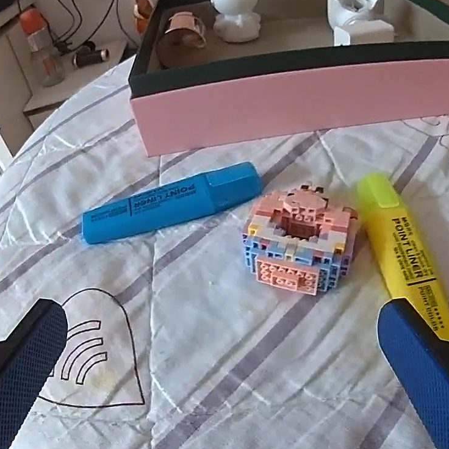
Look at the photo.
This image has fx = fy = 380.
would the yellow highlighter @ (402,250) travel farther from the camera or closer to it on its way to the white figurine @ (236,9)?
Answer:
farther
The white figurine @ (236,9) doesn't move. Which way, right or left, does the yellow highlighter @ (402,250) need to travel in the image to reach it?
Answer:
left
Benchmarked against the blue highlighter @ (168,204), is the white figurine @ (236,9) farther or closer from the viewer's standpoint?
Answer:
farther
If the white figurine @ (236,9) stays put, does the pastel brick model @ (299,241) need a nudge closer to the camera or farther from the camera to meet it?
Answer:
farther
Would a person carrying the blue highlighter @ (168,204) over to the pink box @ (314,97) have to move it toward the right or the left side of the photo?
Answer:
right
What is the camera-frame offset (left/right, up/down, forward/back) of the pastel brick model @ (299,241) relative to the pink box @ (314,97)? Answer in millimeters. Positive means right and down and forward.
Answer:
[-28, 82, -76]
